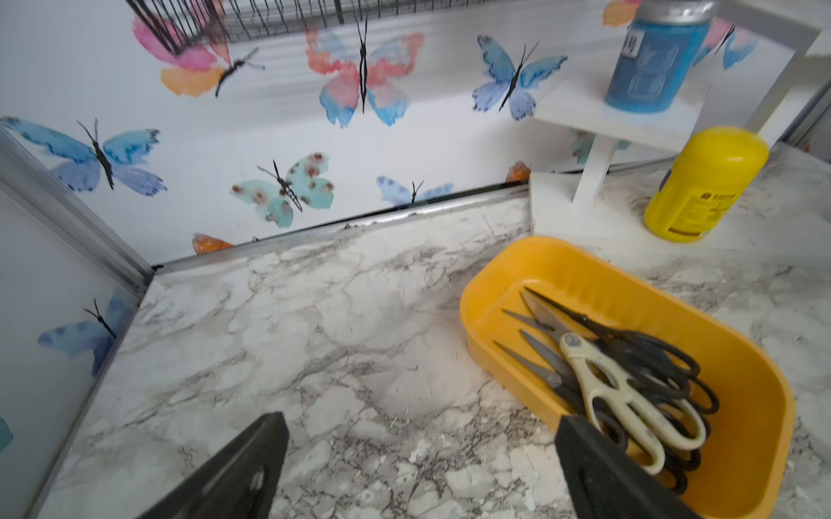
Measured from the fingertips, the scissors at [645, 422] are 24.5 centimetres away.
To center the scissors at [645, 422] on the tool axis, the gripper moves 18.5 centimetres to the right and 12.8 centimetres down.
